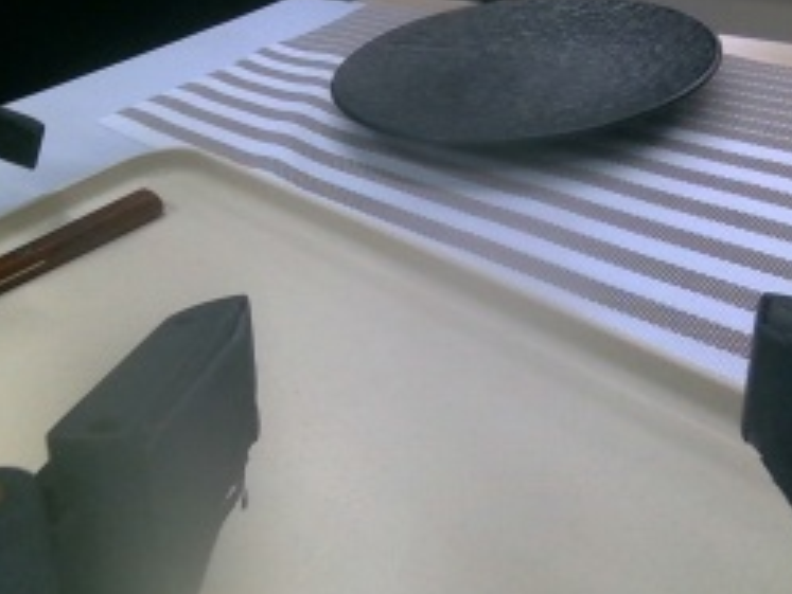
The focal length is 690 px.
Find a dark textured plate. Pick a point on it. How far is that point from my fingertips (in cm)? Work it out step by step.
Where the fingertips would meet: pixel (492, 331), depth ~ 11.2 cm
Dark textured plate: pixel (535, 68), depth ~ 40.0 cm
Forward = object depth - fingertip depth = 40.0 - 11.2 = 28.8 cm
Right of the fingertips ~ 4.8 cm
Down from the fingertips ~ -13.6 cm
Total distance = sqrt(forward**2 + right**2 + down**2) = sqrt(28.8**2 + 4.8**2 + (-13.6)**2) = 32.2 cm
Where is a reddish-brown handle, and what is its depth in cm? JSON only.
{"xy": [138, 208], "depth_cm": 31.9}
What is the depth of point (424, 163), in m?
0.336
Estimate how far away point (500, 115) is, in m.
0.349
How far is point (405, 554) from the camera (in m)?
0.171
